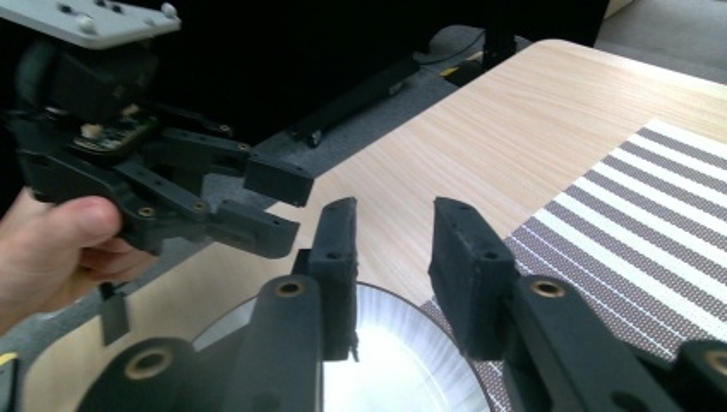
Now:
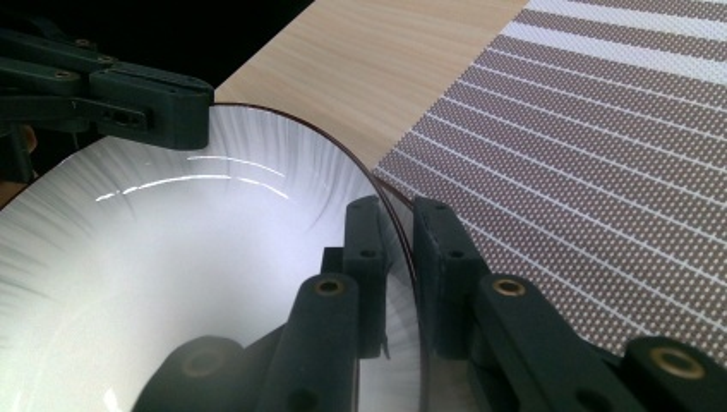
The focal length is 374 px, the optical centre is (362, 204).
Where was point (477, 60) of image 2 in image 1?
[513, 232]
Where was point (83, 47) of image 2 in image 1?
moved
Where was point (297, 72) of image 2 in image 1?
[373, 194]
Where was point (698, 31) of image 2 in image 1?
[665, 262]
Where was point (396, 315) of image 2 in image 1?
out of view
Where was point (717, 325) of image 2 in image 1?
out of view
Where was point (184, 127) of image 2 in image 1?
moved
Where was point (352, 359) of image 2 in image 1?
on the gripper
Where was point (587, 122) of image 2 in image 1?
hidden
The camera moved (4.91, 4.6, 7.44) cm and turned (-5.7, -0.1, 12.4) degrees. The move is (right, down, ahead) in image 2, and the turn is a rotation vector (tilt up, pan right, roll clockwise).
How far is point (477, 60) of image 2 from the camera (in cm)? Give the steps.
Match in image 1: (513, 232)
Lens distortion: small
With the camera's turn undone = (513, 232) rotated by (5.7, 0.1, -12.4) degrees = (513, 162)
Parallax in y = 162 - 60 = 102 px
Pixels from centre = 162 - 204 = -42 px
Depth = (focal length × move down - pixels from centre × move ahead) / parallax = (374 × 4.6 - (-42) × 7.44) / 102 = (1720.4 - (-312.48)) / 102 = 2032.88 / 102 = 19.9 cm
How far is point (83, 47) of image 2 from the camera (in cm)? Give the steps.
Match in image 1: it moved, so can't triangulate
Estimated depth ≈ 16.2 cm
